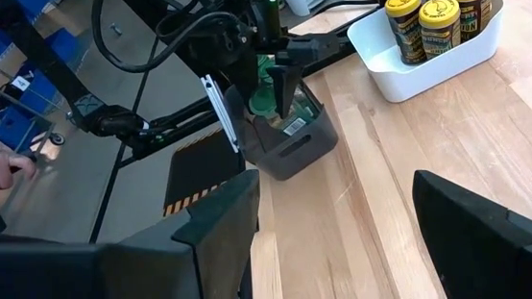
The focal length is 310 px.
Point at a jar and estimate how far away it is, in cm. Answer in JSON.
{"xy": [438, 15], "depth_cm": 39.3}
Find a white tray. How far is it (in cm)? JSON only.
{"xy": [402, 79], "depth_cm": 44.1}
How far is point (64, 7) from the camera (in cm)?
374.2
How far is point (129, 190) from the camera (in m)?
2.117
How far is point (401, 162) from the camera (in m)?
0.423
